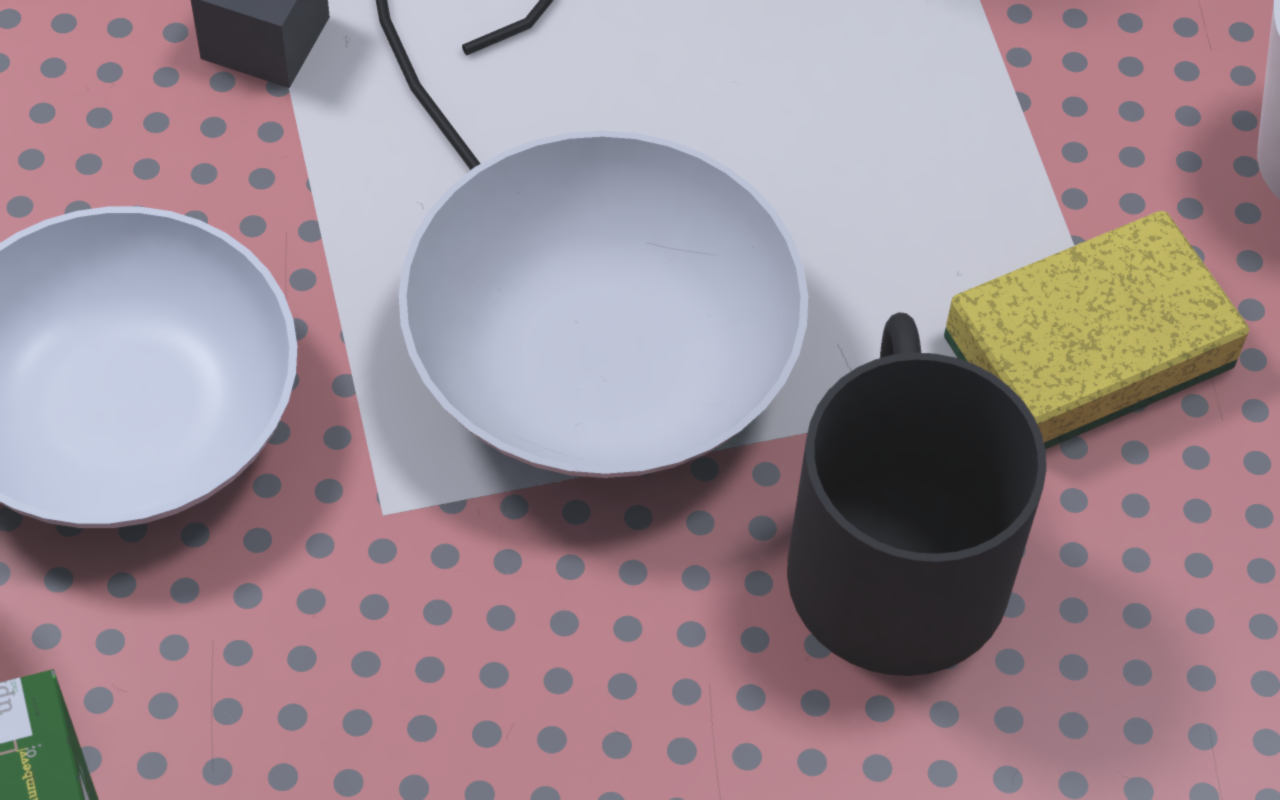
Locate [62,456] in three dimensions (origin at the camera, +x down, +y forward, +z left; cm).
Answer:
(2.2, 107.6, 22.1)

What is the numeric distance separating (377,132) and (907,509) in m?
0.275

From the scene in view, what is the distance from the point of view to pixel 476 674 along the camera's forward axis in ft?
3.404

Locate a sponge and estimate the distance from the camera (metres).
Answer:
(1100, 327), 1.090 metres

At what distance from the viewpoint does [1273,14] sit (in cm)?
109.3

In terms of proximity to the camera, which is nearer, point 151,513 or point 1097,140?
point 151,513

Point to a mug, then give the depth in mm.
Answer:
(918,492), 1078 mm

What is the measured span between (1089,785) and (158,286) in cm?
40.8

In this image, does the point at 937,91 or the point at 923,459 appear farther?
the point at 937,91

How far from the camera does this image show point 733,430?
1042mm

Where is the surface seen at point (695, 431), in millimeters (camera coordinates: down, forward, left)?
(12, 1077, -21)

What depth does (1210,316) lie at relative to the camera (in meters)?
1.094

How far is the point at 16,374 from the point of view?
3.582 ft

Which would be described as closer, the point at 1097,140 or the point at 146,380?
the point at 146,380

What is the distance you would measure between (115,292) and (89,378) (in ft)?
0.124

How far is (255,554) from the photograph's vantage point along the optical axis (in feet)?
3.480

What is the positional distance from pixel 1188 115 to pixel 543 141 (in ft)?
0.913

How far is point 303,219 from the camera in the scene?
1.141 metres

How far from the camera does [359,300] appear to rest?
1121 mm
